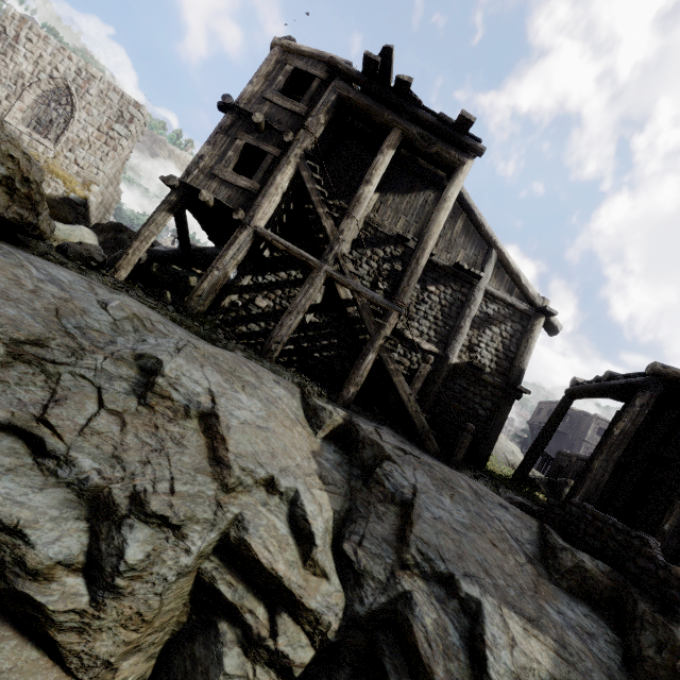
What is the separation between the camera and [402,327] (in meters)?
11.4

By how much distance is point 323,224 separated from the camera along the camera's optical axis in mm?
9602

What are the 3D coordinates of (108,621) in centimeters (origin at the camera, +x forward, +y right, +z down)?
(360, -244, 297)

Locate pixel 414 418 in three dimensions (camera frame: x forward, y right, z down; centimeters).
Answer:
(919, 202, 211)

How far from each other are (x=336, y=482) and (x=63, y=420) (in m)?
4.30

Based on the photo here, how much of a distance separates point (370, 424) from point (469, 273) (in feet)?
21.9

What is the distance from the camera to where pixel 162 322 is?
6.34 m

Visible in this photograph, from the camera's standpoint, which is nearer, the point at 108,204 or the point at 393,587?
the point at 393,587

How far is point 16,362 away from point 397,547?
592 centimetres

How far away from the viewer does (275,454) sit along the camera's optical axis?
5.44m

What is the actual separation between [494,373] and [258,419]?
904 centimetres

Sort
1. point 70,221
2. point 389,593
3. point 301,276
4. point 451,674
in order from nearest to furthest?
point 451,674 → point 389,593 → point 301,276 → point 70,221

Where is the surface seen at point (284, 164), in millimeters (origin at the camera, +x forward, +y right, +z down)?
(9609, -1577, -4970)

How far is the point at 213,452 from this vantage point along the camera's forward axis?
486 centimetres

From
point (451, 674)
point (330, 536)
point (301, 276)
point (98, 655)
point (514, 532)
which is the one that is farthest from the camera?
point (301, 276)

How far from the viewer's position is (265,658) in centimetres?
430

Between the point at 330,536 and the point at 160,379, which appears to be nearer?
the point at 160,379

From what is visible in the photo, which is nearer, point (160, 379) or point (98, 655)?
point (98, 655)

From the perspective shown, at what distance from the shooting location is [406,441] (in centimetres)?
882

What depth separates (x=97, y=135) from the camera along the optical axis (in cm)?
1711

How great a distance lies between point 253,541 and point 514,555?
176 inches

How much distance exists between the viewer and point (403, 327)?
1171 centimetres

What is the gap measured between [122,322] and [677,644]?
906 centimetres
